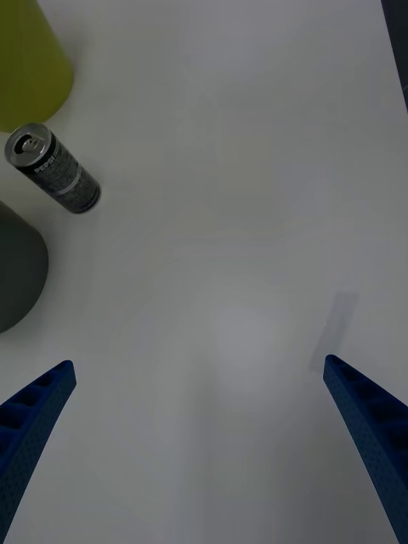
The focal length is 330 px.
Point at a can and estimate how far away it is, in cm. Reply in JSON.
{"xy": [53, 167], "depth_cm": 33.9}
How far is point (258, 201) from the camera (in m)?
0.370
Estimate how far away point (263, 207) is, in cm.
36.7
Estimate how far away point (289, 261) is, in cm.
34.3
